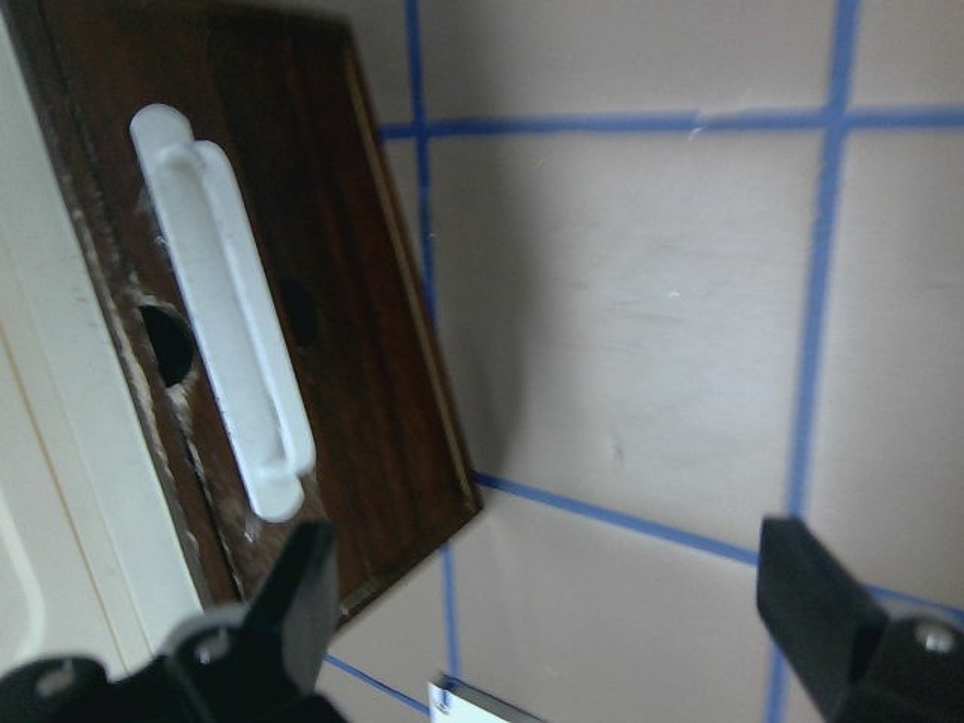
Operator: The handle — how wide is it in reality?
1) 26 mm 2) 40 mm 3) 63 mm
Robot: 2) 40 mm
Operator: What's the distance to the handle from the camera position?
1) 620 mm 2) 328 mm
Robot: 2) 328 mm
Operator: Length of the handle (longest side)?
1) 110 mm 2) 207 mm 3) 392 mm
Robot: 2) 207 mm
